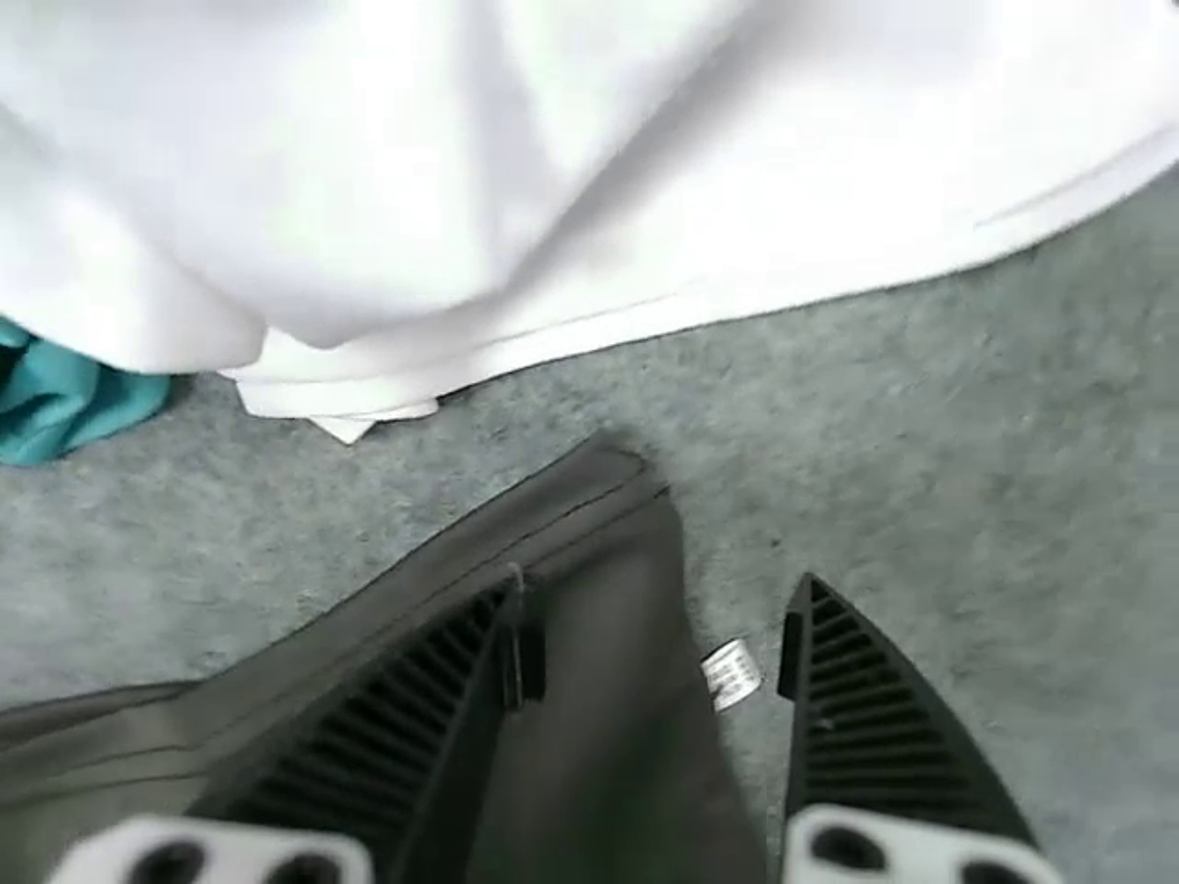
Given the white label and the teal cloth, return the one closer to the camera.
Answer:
The teal cloth is the nearer one.
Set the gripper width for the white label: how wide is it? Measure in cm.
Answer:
Maybe 1.3 centimetres.
